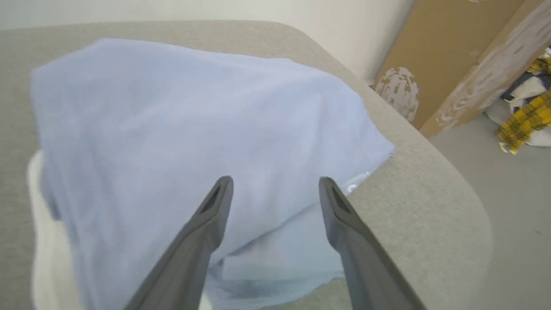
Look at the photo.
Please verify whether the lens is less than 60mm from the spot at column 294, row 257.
No.
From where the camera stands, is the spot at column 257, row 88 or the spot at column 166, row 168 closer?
The spot at column 166, row 168.
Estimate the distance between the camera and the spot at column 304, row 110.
204mm.
